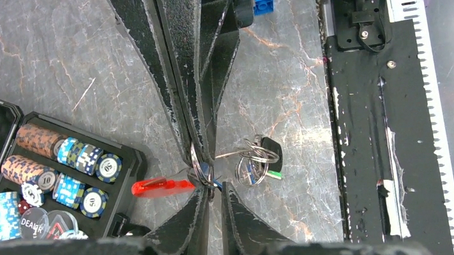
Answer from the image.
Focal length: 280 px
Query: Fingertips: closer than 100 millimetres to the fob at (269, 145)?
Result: No
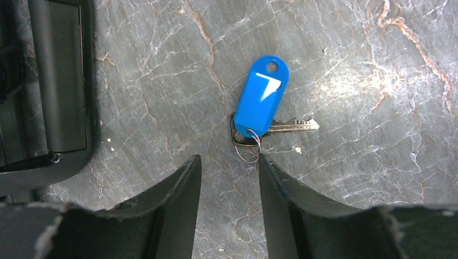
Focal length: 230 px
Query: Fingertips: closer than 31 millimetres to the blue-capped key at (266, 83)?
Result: No
